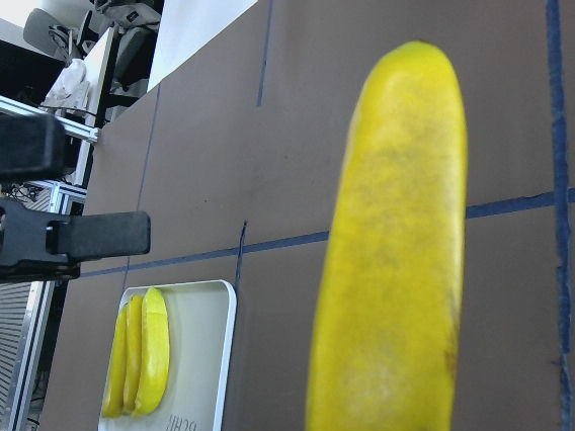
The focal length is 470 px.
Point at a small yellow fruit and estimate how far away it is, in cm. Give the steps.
Pixel: (113, 395)
Edge pixels: (111, 416), (124, 306)
Span in the image = sqrt((124 - 111)^2 + (416 - 306)^2) = 111 px
True span ≈ 17.5 cm
Depth = focal length * true span / span in the image = 470 * 17.5 / 111 = 74.1 cm
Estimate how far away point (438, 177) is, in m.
0.12
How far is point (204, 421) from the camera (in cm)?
58.3
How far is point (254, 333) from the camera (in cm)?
54.9
